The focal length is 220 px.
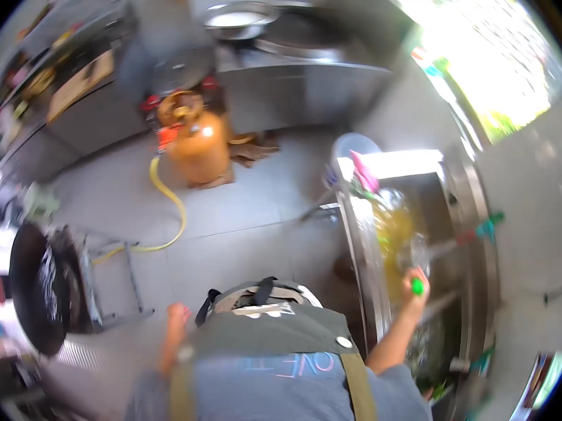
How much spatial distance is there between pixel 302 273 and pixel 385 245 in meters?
0.65

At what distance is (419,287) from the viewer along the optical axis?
361 millimetres

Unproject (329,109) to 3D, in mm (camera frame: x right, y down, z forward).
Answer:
(400, -820, 1577)

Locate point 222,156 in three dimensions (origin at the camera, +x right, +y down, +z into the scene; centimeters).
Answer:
(-34.4, -32.3, 122.8)

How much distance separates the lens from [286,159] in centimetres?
150.8

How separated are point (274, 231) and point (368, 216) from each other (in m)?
0.77

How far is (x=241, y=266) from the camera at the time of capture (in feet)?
4.17

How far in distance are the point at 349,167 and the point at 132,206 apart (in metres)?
1.30

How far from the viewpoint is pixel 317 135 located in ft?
5.77

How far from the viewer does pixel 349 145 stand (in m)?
1.15

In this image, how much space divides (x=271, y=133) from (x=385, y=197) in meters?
0.92

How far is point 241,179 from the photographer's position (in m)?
1.39

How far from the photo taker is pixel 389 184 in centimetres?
80.5

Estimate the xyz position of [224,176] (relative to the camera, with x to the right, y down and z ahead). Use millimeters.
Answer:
(-353, -214, 1313)

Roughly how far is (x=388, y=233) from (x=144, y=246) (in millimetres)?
1396

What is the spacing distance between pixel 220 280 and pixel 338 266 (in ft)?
2.44

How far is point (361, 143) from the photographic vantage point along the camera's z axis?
1.15 metres

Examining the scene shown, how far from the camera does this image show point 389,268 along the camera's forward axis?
27.57 inches
